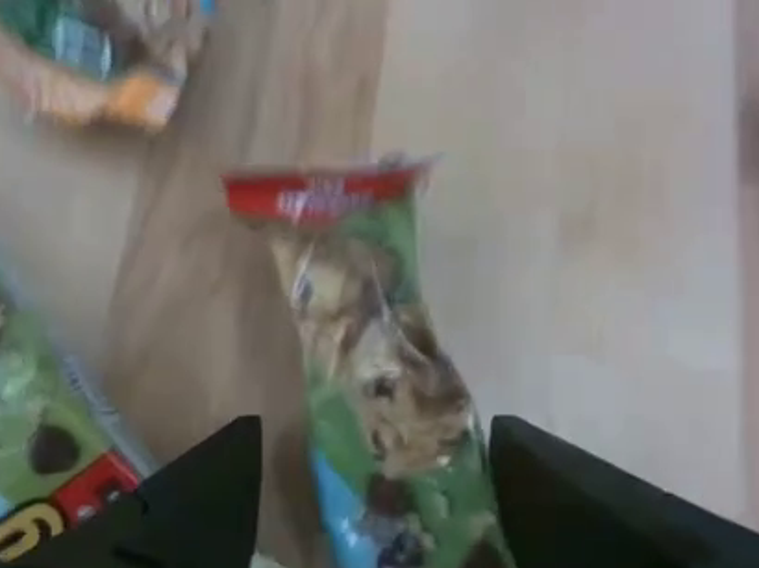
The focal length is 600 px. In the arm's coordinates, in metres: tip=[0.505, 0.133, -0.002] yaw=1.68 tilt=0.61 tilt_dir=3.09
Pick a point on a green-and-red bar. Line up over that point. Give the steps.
Green-and-red bar: pixel (374, 370)
Spot straight below the gripper: (378, 439)
Error right in the picture ~ -0.003 m
Error up in the picture ~ 0.010 m
Picture right, in the arm's axes = (cos(yaw), sin(yaw)) = (cos(1.68), sin(1.68)) = (-0.109, 0.994)
Picture up, in the arm's axes = (-sin(yaw), cos(yaw)) = (-0.994, -0.109)
Move = error right * picture right + error up * picture up = -0.003 * (-0.109, 0.994) + 0.010 * (-0.994, -0.109) = (-0.010, -0.004) m
Goal = tip + move = (0.505, 0.133) + (-0.010, -0.004) = (0.495, 0.129) m
Distance to move = sqrt((-0.010)**2 + (-0.004)**2) = 0.011 m
Already lined up (within 0.02 m)? 0.011 < 0.02, so yes
